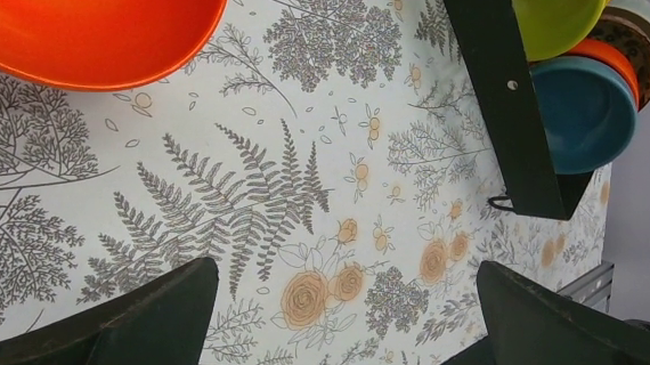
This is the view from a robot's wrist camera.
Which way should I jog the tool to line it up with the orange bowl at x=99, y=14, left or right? left
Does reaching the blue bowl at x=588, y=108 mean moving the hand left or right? right
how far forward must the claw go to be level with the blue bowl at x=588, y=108 243mm
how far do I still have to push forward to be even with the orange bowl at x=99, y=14 88mm
